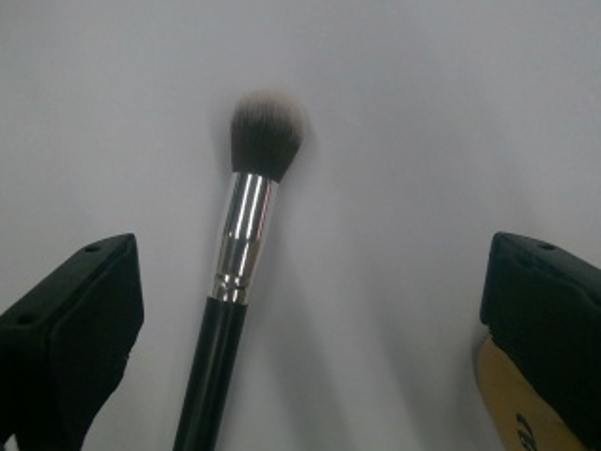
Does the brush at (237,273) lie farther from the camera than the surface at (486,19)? No.
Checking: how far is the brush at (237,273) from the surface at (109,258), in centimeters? Estimated: 8.3 centimeters.
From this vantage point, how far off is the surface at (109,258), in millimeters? It's 79 millimeters away.
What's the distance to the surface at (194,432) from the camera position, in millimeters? 156 millimeters, roughly.
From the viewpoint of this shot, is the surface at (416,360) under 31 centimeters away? Yes.
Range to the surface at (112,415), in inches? I'd estimate 6.6 inches.
